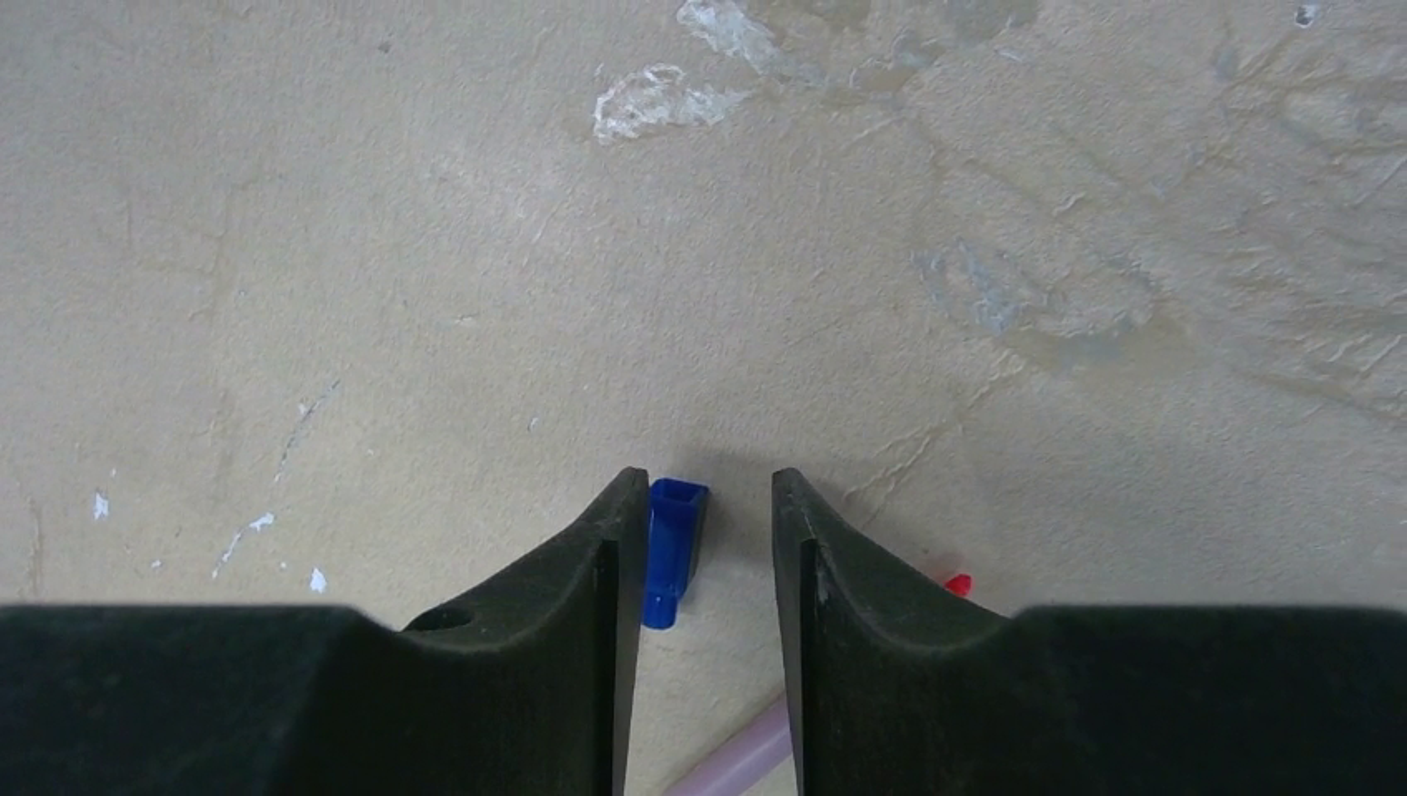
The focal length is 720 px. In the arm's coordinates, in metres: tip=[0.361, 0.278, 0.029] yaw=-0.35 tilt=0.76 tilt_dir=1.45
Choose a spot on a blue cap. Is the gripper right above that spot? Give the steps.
Blue cap: at (676, 496)
Where the gripper would land: (723, 467)
Error right in the image ~ -0.010 m
Error up in the image ~ -0.006 m
Image right, in the arm's axes = (cos(yaw), sin(yaw)) = (cos(-0.35), sin(-0.35)) = (0.939, -0.343)
Image up, in the arm's axes = (-sin(yaw), cos(yaw)) = (0.343, 0.939)
Move = error right * image right + error up * image up = -0.010 * (0.939, -0.343) + (-0.006) * (0.343, 0.939) = (-0.011, -0.002) m
New position = tip + move = (0.361, 0.278) + (-0.011, -0.002) = (0.350, 0.276) m
Distance to move = sqrt((-0.011)**2 + (-0.002)**2) = 0.011 m
Lined up (within 0.02 m)? 0.011 < 0.02, so yes
